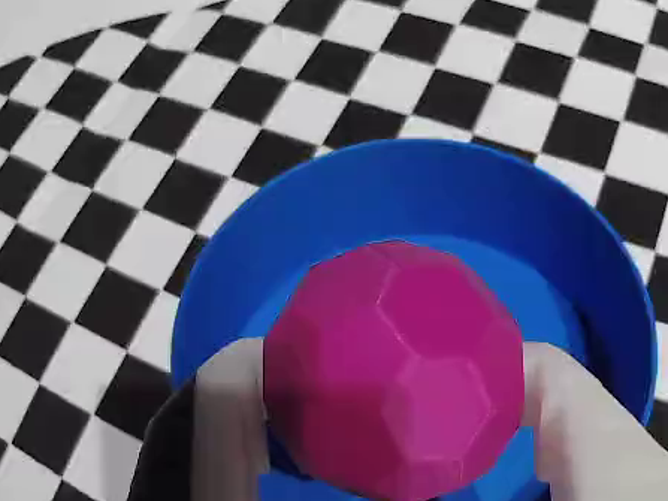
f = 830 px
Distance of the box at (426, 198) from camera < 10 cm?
No

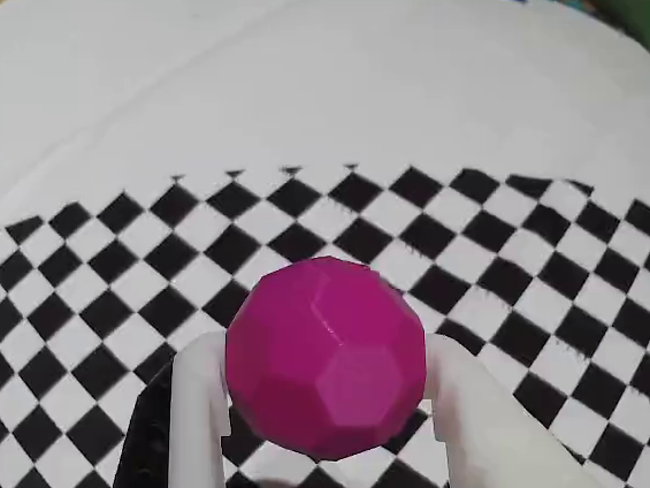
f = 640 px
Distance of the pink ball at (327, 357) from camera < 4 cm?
No

